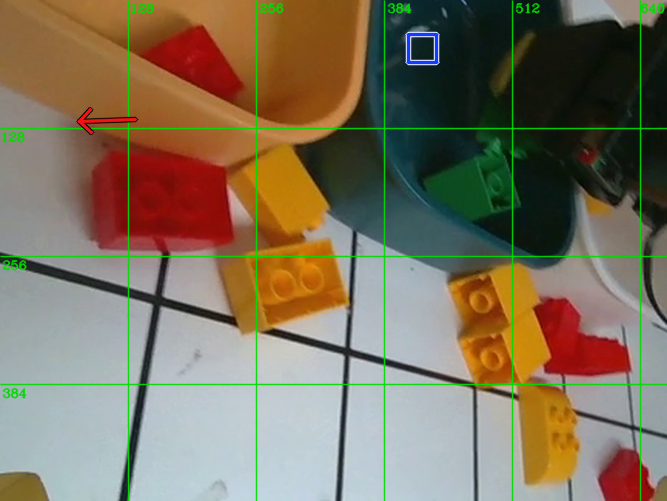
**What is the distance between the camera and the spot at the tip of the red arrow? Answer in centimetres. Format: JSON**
{"value_cm": 23.8}

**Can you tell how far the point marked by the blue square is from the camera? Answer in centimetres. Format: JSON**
{"value_cm": 40.4}

